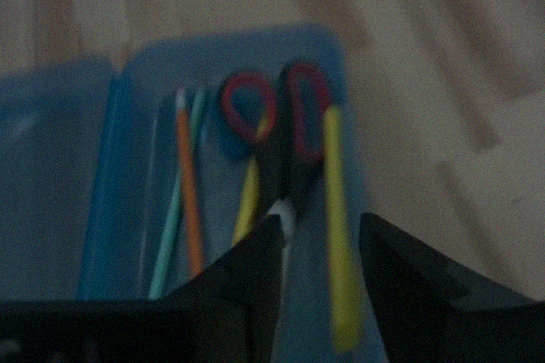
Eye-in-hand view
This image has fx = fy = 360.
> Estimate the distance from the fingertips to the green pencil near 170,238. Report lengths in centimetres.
Close to 13.7 centimeters.
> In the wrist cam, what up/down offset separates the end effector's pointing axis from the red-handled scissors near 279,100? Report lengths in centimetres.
Moving 1.8 centimeters up aligns it.
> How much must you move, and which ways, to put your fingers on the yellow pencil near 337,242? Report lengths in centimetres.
1.7 centimeters right, 5.0 centimeters down and 7.5 centimeters forward to reach the yellow pencil near 337,242.
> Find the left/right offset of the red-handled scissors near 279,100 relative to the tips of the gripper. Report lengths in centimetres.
1.6 centimeters left or so.
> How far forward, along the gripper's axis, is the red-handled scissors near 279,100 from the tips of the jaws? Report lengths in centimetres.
13.1 centimeters ahead.
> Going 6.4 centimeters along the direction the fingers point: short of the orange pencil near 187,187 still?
yes
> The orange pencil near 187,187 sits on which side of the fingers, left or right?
My answer: left.
